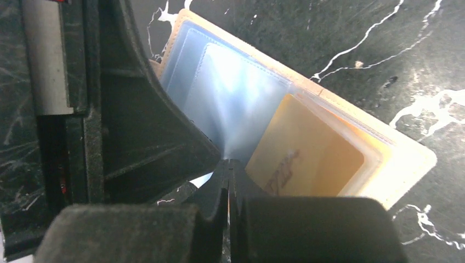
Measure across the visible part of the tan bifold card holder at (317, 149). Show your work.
Actual size ≈ 16.5 cm
Edge pixels: (162, 61), (398, 199)
Size in the image = √((398 - 162)² + (199 - 61)²) = 273 px
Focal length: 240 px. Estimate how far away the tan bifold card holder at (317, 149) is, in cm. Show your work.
Distance from the camera = focal length · actual size / size in the image = 240 · 16.5 / 273 = 14.5 cm
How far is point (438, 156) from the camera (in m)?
0.11
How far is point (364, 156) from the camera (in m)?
0.12
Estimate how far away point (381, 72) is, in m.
0.11
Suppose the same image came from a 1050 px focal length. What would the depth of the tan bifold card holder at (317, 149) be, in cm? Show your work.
Distance from the camera = focal length · actual size / size in the image = 1050 · 16.5 / 273 = 63.5 cm
